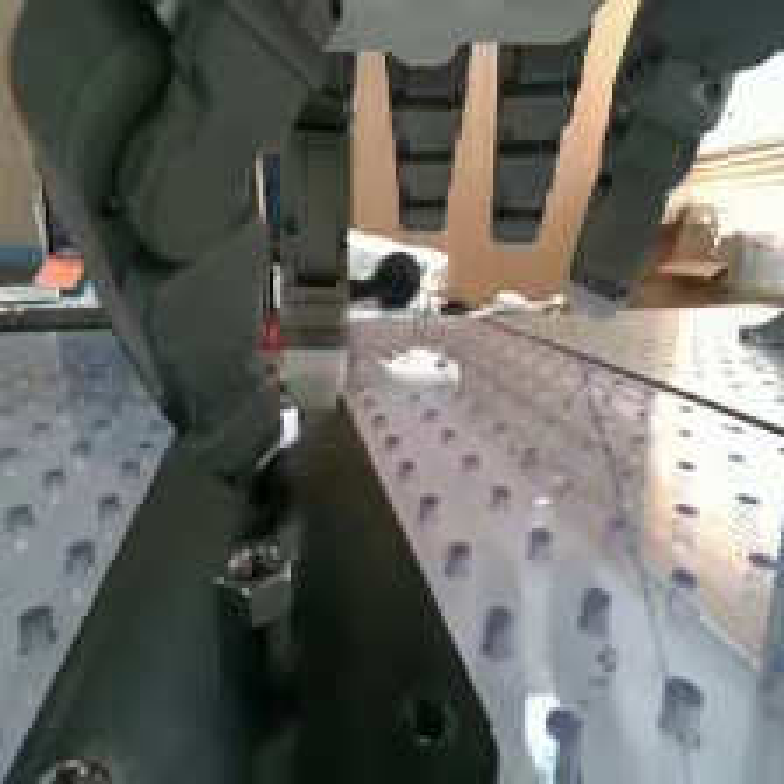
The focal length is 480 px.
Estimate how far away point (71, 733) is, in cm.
7.2
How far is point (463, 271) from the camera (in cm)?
272.4
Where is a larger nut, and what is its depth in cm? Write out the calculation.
Pixel: (257, 582)
Endpoints: (218, 584), (288, 584)
Size in the image = 288 − 218 = 70 px
True size ≈ 1.1 cm
Distance from the camera = focal length × true size ÷ size in the image = 480 × 1.1 ÷ 70 = 7.5 cm
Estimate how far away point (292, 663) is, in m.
0.08
